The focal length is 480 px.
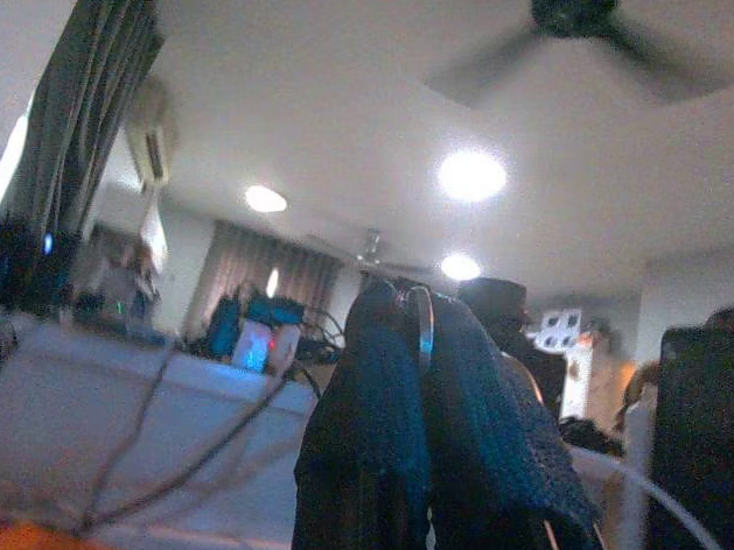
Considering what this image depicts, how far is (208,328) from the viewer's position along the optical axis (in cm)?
61.9

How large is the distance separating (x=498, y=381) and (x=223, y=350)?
23.29 inches

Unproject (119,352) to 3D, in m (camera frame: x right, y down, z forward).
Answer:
(-0.273, 0.086, 0.514)

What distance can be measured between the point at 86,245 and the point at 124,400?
0.693 ft

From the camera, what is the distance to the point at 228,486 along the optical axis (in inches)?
21.70

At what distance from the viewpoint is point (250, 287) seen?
2.126ft

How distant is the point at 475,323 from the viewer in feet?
0.265

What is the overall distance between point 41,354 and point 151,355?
0.362 ft

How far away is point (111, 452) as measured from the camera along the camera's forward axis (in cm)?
50.2

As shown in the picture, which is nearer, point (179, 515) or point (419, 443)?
point (419, 443)

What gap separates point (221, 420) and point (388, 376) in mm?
534

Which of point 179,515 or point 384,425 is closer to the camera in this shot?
point 384,425

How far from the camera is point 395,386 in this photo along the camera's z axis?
0.064 metres

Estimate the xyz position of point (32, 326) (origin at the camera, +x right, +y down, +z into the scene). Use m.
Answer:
(-0.357, 0.055, 0.496)

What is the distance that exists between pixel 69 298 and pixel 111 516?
10.05 inches

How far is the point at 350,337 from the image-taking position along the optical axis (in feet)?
0.252

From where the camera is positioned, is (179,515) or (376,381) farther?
(179,515)

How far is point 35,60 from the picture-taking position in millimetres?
1025

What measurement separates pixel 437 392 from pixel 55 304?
599 mm

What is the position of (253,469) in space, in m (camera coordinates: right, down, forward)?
(-0.137, 0.235, 0.562)

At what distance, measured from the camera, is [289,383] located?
1.876 feet
